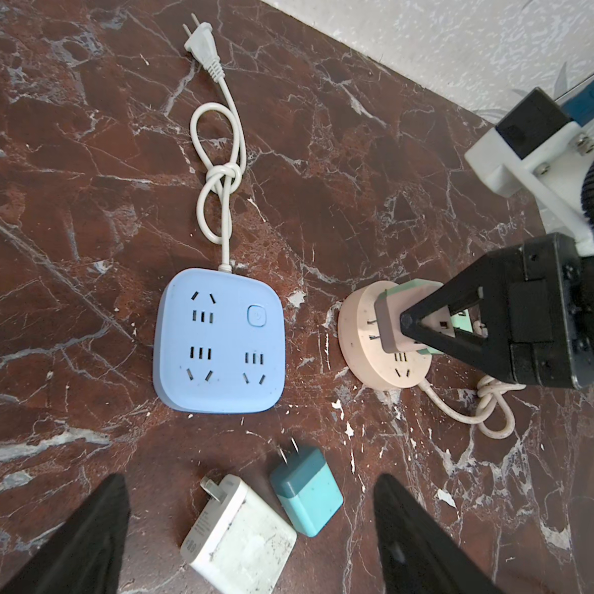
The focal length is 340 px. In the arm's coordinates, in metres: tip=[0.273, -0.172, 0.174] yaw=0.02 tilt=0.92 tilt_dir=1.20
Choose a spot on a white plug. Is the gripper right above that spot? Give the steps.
White plug: at (237, 545)
Where the gripper would land: (143, 463)
Gap right in the image ≈ 0.058 m
Gap up in the image ≈ -0.045 m
Image right, in the arm's axes = (cos(yaw), sin(yaw)) = (cos(0.02), sin(0.02)) = (1.000, 0.020)
Image up, in the arm's axes = (-sin(yaw), cos(yaw)) = (-0.020, 1.000)
Move = gap right × image right + gap up × image up = 0.058 × (1.000, 0.020) + (-0.045) × (-0.020, 1.000) = (0.059, -0.044) m
New position = tip + move = (0.273, -0.172) + (0.059, -0.044) = (0.332, -0.216) m
Distance to move = √(0.059² + (-0.044)²) = 0.074 m
Lined up (within 0.02 m)? 0.074 ≥ 0.02, so no
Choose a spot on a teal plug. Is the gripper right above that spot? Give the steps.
Teal plug: at (305, 486)
Where the gripper would land: (143, 463)
Gap right in the image ≈ 0.114 m
Gap up in the image ≈ -0.017 m
Image right, in the arm's axes = (cos(yaw), sin(yaw)) = (cos(0.02), sin(0.02)) = (1.000, 0.020)
Image up, in the arm's axes = (-sin(yaw), cos(yaw)) = (-0.020, 1.000)
Move = gap right × image right + gap up × image up = 0.114 × (1.000, 0.020) + (-0.017) × (-0.020, 1.000) = (0.114, -0.015) m
New position = tip + move = (0.273, -0.172) + (0.114, -0.015) = (0.387, -0.187) m
Distance to move = √(0.114² + (-0.015)²) = 0.115 m
Lined up (within 0.02 m)? 0.115 ≥ 0.02, so no
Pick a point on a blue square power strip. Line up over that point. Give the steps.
Blue square power strip: at (221, 345)
Where the gripper would land: (143, 463)
Gap right in the image ≈ 0.042 m
Gap up in the image ≈ 0.074 m
Image right, in the arm's axes = (cos(yaw), sin(yaw)) = (cos(0.02), sin(0.02)) = (1.000, 0.020)
Image up, in the arm's axes = (-sin(yaw), cos(yaw)) = (-0.020, 1.000)
Move = gap right × image right + gap up × image up = 0.042 × (1.000, 0.020) + 0.074 × (-0.020, 1.000) = (0.041, 0.075) m
New position = tip + move = (0.273, -0.172) + (0.041, 0.075) = (0.314, -0.097) m
Distance to move = √(0.041² + 0.075²) = 0.085 m
Lined up to begin with (within 0.02 m)? 0.085 ≥ 0.02, so no
